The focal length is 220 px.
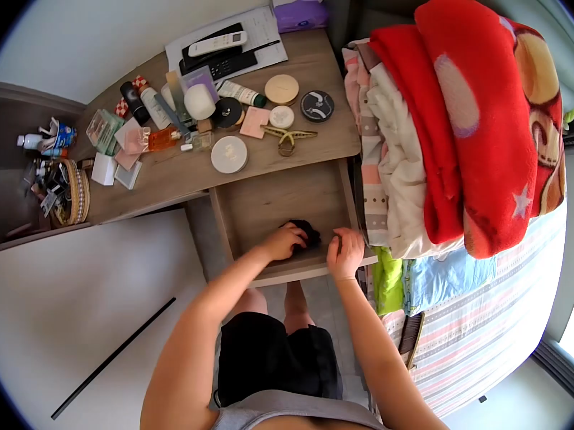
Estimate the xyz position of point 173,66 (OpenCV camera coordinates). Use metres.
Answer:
(-0.303, -0.390, 0.428)

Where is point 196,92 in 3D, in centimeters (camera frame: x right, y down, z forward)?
(-17.5, -23.4, 34.9)

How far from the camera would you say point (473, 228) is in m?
0.258

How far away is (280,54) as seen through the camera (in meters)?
0.410

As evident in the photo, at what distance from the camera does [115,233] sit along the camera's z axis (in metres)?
0.616

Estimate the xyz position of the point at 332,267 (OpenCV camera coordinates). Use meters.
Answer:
(0.095, 0.111, 0.451)

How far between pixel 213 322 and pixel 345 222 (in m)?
0.430

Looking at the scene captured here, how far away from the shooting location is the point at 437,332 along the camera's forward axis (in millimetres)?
744

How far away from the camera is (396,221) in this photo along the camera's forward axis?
38.9cm

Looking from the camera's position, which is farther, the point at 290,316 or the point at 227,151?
the point at 290,316

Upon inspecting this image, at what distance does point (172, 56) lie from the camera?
418 millimetres

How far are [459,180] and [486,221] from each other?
86 millimetres

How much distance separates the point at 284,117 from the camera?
1.380 feet

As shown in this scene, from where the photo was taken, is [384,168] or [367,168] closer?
[384,168]

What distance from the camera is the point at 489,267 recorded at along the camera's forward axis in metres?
0.583

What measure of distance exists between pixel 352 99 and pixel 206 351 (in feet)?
1.713

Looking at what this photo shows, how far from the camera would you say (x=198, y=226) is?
1.269 metres

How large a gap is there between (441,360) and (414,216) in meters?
1.031

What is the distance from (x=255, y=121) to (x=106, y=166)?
43.1 centimetres

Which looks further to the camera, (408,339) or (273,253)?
(408,339)

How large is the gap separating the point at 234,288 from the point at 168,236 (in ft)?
2.424

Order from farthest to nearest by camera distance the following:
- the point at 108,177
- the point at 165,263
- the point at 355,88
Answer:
1. the point at 165,263
2. the point at 108,177
3. the point at 355,88

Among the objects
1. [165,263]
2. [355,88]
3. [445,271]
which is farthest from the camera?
[165,263]
